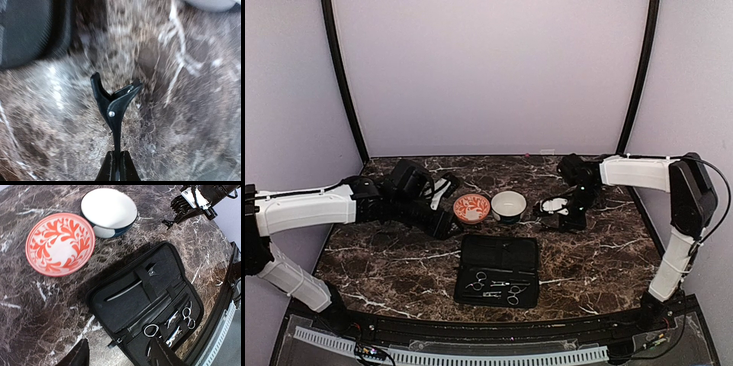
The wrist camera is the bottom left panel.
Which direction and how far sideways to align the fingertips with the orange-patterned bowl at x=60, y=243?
Left 11.1 centimetres.
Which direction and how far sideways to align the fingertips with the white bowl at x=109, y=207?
Left 2.0 centimetres.
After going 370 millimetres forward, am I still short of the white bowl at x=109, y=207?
No.
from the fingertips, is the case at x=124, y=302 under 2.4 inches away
No.
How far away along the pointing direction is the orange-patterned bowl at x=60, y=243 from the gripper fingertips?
About 16.7 centimetres.
